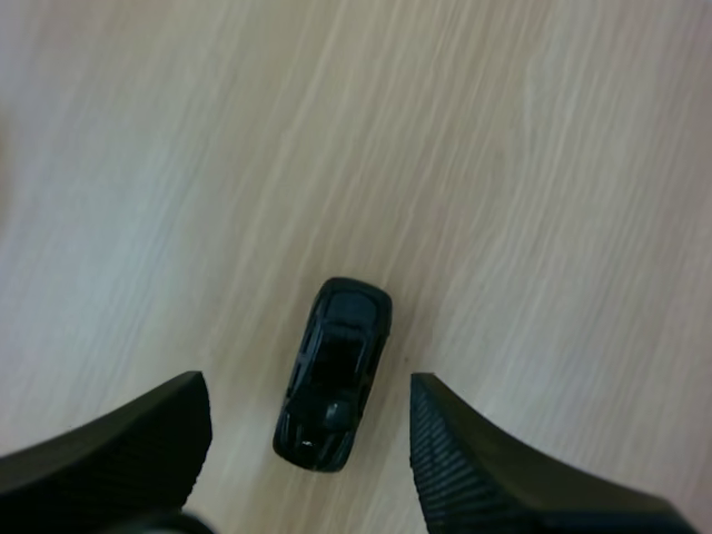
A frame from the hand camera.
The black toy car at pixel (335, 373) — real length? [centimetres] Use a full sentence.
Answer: Based on the photo, the length of the black toy car at pixel (335, 373) is estimated at 6.7cm.
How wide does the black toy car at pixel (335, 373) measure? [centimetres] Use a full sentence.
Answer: Side to side, the width of the black toy car at pixel (335, 373) is about 2.7cm.
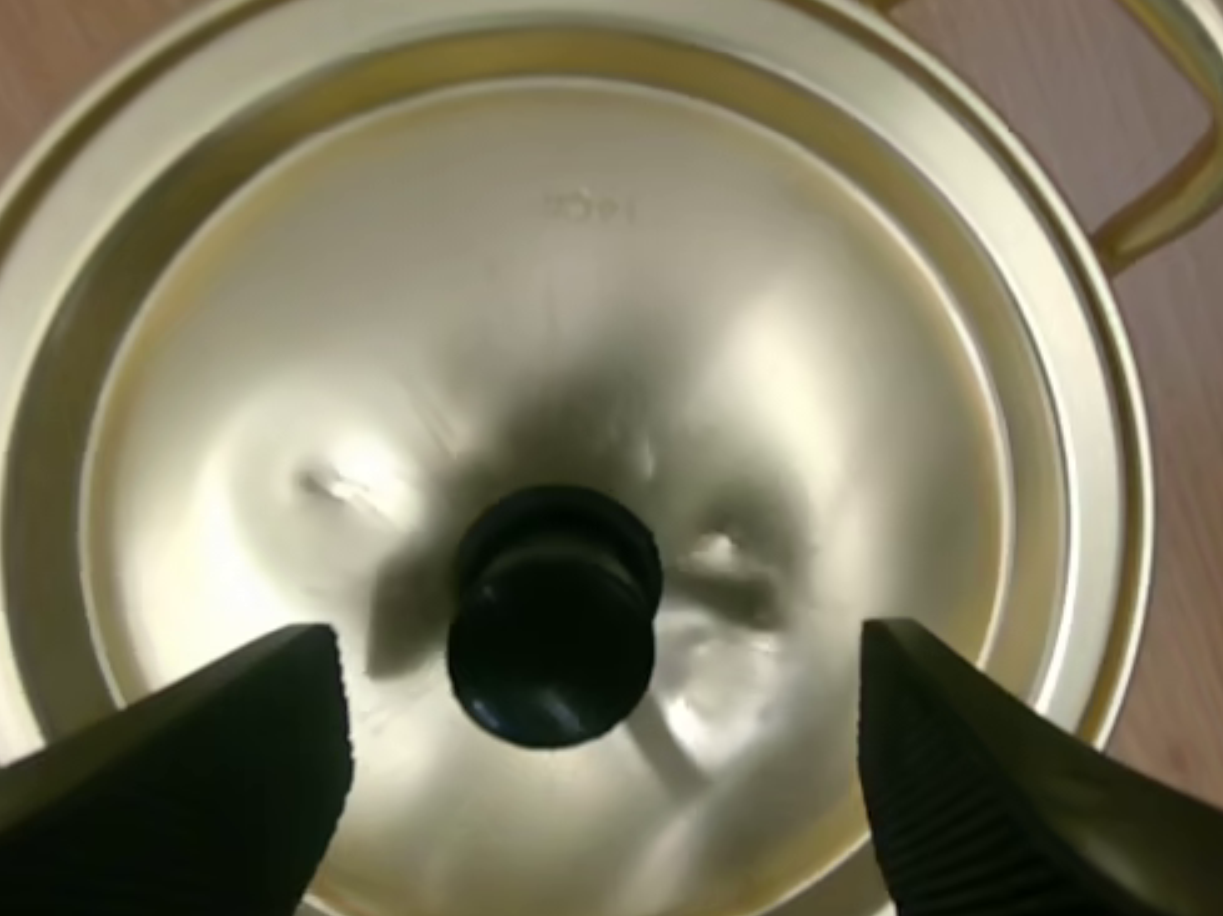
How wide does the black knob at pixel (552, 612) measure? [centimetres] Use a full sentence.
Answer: Side to side, the width of the black knob at pixel (552, 612) is about 2.3cm.
